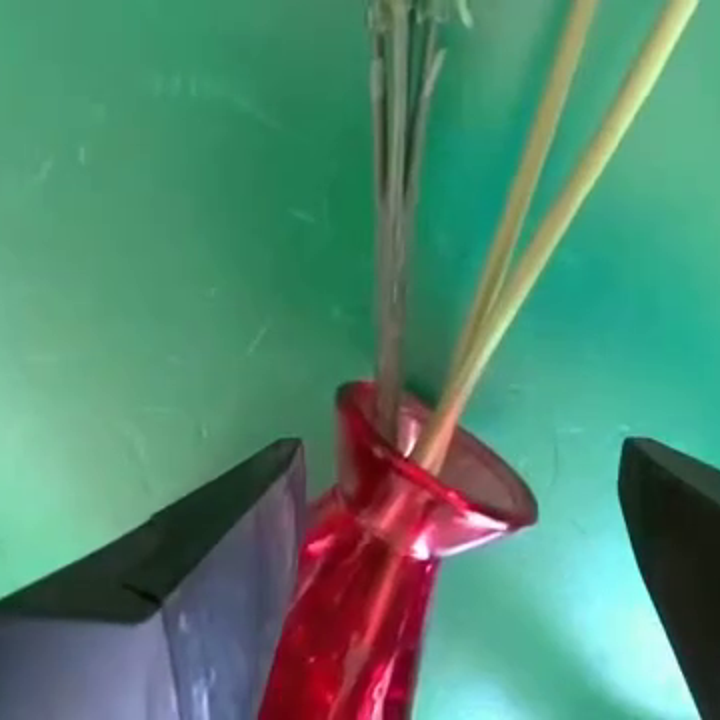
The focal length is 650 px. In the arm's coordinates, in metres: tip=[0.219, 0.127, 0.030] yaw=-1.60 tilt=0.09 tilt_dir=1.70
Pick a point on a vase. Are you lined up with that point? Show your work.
Vase: pixel (403, 517)
Where the gripper would land: (471, 399)
Gap right in the image ~ -0.012 m
Gap up in the image ~ -0.020 m
Image right, in the arm's axes = (cos(yaw), sin(yaw)) = (cos(-1.60), sin(-1.60)) = (-0.029, -1.000)
Image up, in the arm's axes = (-sin(yaw), cos(yaw)) = (1.000, -0.029)
Move = gap right * image right + gap up * image up = -0.012 * (-0.029, -1.000) + (-0.020) * (1.000, -0.029) = (-0.020, 0.013) m
Target = tip + move = (0.219, 0.127) + (-0.020, 0.013) = (0.199, 0.140) m
Length of the move = sqrt((-0.020)**2 + 0.013**2) = 0.024 m
Lined up (within 0.02 m)? 0.024 >= 0.02, so no
